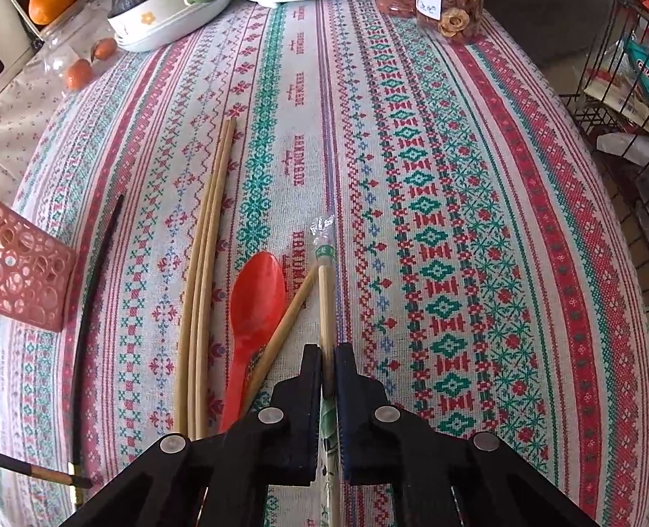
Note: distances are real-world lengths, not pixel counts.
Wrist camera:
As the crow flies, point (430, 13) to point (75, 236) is 34 cm.
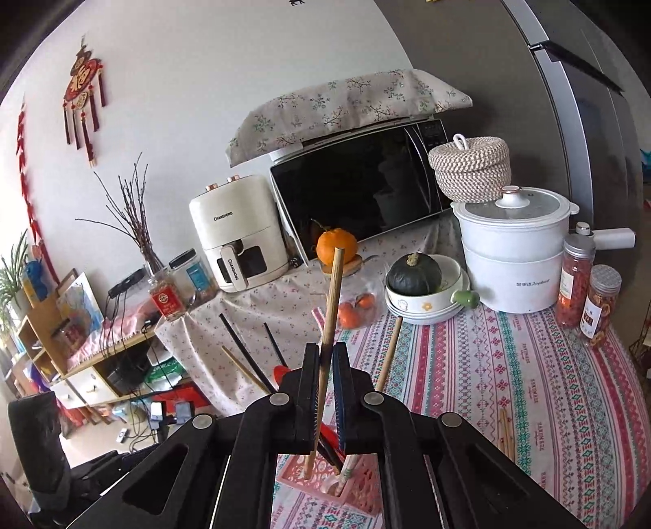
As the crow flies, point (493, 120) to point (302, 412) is 77 cm.
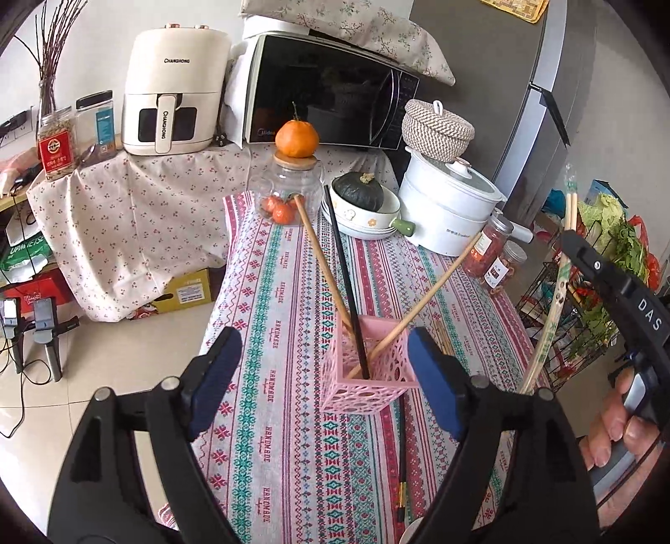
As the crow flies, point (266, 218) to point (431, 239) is 34 cm.
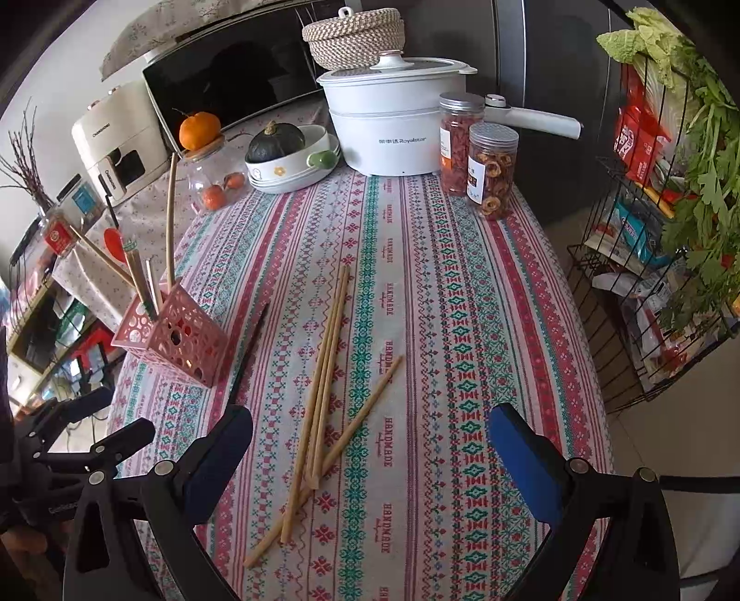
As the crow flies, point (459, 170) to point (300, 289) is 25 cm.
